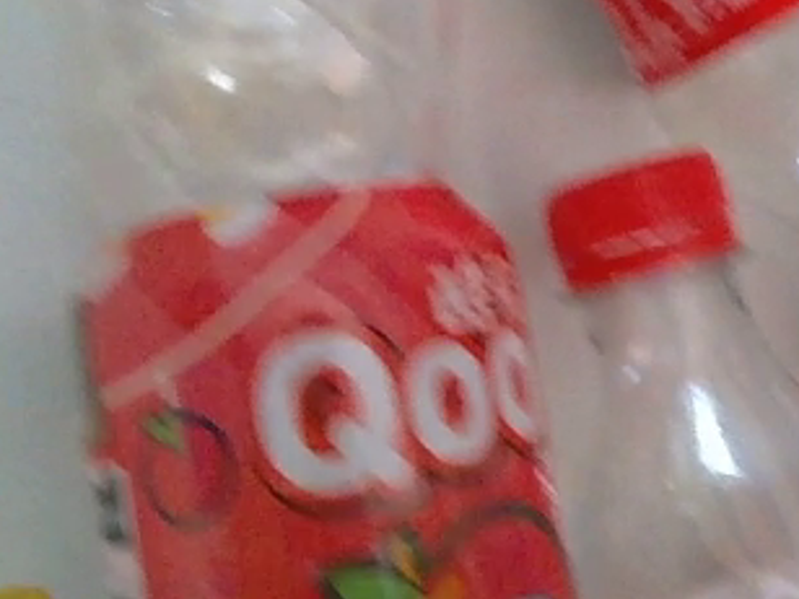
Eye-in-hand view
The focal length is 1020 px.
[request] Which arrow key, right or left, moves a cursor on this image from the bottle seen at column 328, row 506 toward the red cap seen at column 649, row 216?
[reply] right
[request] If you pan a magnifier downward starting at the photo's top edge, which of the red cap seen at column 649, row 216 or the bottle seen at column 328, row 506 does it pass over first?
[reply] the red cap
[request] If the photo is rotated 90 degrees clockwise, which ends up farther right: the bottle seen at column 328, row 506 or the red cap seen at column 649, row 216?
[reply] the red cap
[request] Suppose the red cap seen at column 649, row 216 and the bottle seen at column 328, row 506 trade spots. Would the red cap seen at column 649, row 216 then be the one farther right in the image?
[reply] no
